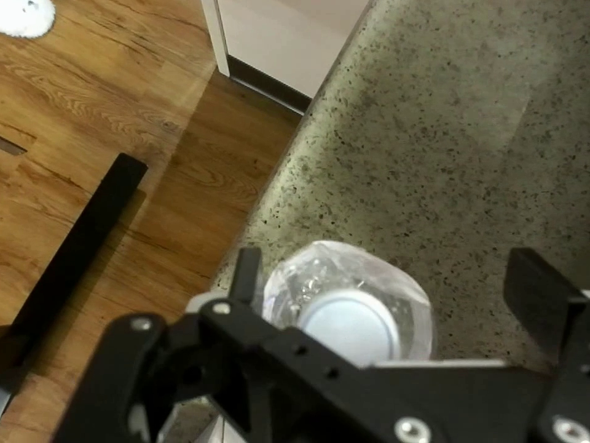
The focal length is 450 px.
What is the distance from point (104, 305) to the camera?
1.126 meters

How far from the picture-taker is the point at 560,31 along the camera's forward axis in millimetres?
363

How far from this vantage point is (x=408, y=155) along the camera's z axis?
13.36 inches

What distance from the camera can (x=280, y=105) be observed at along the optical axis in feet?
4.051

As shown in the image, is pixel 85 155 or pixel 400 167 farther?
pixel 85 155

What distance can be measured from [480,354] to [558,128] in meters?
0.185

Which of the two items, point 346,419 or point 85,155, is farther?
point 85,155

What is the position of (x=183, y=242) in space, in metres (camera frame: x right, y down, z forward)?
(-0.286, 0.054, 1.162)

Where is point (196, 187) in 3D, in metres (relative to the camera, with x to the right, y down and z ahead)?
(-0.259, -0.090, 1.189)

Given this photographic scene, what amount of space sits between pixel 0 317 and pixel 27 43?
72.3 cm

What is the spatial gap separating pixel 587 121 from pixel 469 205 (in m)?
0.120

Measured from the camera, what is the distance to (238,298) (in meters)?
0.125

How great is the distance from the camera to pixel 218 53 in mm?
1142

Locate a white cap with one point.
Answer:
(351, 326)

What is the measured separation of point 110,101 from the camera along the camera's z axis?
47.89 inches

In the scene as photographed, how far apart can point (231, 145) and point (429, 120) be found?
0.918 metres

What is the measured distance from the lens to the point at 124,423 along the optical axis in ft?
0.263

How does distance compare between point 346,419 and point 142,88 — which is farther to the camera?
point 142,88
